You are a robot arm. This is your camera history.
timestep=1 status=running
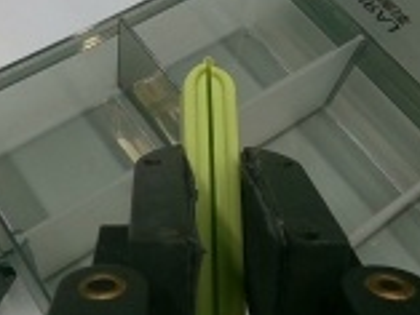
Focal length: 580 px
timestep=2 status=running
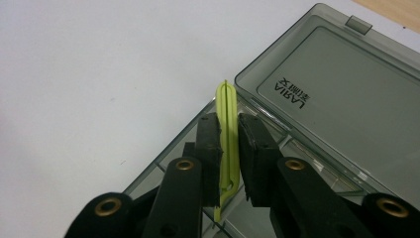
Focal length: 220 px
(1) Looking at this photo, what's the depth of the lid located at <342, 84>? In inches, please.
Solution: 6.8
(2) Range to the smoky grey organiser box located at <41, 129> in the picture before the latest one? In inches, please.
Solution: 8.1
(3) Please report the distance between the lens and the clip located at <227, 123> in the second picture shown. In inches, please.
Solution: 3.7
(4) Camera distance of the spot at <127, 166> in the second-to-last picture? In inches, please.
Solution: 8.0
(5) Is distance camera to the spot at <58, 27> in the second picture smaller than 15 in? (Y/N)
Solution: Y
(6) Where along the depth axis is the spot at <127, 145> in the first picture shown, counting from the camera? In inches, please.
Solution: 8.2
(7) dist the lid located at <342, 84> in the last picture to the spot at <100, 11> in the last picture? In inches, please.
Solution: 9.4
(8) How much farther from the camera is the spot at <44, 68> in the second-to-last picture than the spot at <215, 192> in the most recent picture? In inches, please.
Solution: 4.0
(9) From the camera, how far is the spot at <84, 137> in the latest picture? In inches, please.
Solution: 6.8
